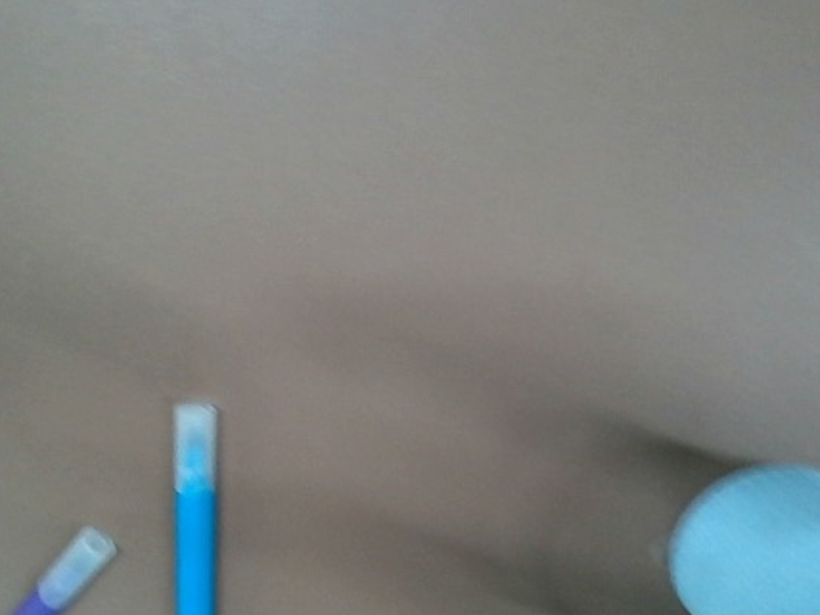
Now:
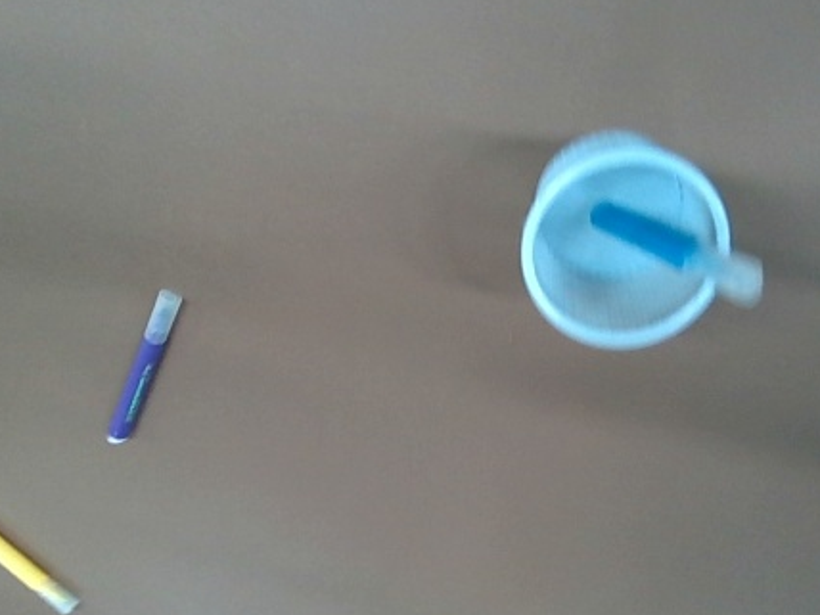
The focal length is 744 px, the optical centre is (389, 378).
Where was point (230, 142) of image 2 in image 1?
[262, 349]
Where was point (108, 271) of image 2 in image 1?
[0, 480]
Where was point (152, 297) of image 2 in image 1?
[64, 533]
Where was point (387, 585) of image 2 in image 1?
out of view
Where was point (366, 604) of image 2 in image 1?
out of view
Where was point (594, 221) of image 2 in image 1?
hidden
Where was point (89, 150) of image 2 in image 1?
[23, 302]
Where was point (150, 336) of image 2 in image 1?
[46, 592]
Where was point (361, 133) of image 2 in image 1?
[467, 385]
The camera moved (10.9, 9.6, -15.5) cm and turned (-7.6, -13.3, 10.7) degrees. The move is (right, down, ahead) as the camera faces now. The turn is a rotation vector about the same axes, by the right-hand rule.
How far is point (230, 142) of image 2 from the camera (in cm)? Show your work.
Same point in image 1: (262, 349)
Lens distortion: small
Corrected for the turn = (262, 349) rotated by (7.6, 13.3, -10.7) degrees = (422, 258)
Disparity in x = 422 - 230 = 192 px
Pixels from centre = 422 - 389 = 33 px
Depth = (focal length × move right - pixels from centre × move ahead) / disparity = (744 × 10.9 - 33 × (-15.5)) / 192 = (8109.6 - (-511.5)) / 192 = 8621.1 / 192 = 44.9 cm
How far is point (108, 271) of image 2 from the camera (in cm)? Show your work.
Same point in image 1: (0, 480)
Lens distortion: small
Corrected for the turn = (0, 480) rotated by (7.6, 13.3, -10.7) degrees = (216, 425)
Disparity in y = 425 - 271 = 154 px
Pixels from centre = 425 - 378 = 47 px
Depth = (focal length × move down - pixels from centre × move ahead) / disparity = (744 × 9.6 - 47 × (-15.5)) / 154 = (7142.4 - (-728.5)) / 154 = 7870.9 / 154 = 51.1 cm
